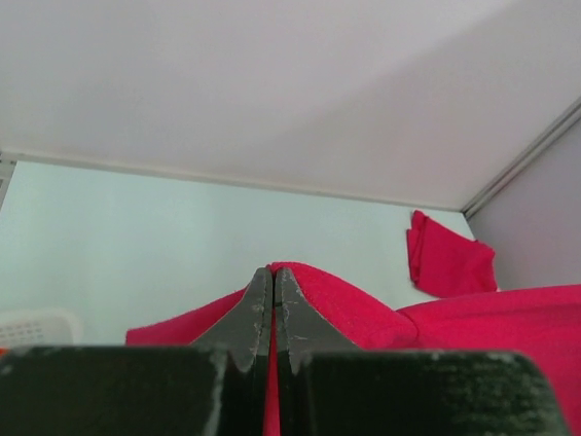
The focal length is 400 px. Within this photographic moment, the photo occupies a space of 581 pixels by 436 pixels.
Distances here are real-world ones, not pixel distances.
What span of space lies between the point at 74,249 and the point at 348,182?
2.053 ft

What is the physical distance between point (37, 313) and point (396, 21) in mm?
705

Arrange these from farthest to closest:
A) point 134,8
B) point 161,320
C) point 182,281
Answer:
1. point 182,281
2. point 161,320
3. point 134,8

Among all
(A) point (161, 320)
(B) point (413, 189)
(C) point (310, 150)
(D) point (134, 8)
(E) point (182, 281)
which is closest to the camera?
(D) point (134, 8)

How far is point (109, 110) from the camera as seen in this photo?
73.5 centimetres

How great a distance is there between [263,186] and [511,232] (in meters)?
0.655

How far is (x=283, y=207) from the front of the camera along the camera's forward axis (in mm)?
927

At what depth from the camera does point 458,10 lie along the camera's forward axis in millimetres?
684

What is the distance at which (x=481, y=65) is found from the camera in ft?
2.563

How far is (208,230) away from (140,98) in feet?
0.921

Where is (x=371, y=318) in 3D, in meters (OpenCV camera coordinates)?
(0.034, 0.042, 0.168)

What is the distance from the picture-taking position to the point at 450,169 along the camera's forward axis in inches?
40.35

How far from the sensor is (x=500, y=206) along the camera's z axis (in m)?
1.093

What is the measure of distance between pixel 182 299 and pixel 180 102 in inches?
14.27

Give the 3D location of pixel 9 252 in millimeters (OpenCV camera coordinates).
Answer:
(-469, 57, 650)

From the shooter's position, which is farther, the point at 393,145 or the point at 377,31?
the point at 393,145

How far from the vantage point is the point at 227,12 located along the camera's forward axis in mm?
626

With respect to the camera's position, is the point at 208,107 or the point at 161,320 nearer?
the point at 161,320

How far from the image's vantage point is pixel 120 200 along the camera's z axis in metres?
0.787

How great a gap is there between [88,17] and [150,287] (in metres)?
0.440

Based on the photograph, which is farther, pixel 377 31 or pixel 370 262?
pixel 370 262

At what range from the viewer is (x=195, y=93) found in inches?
28.85

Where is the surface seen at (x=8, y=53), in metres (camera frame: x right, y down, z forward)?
(-0.446, -0.260, 0.622)
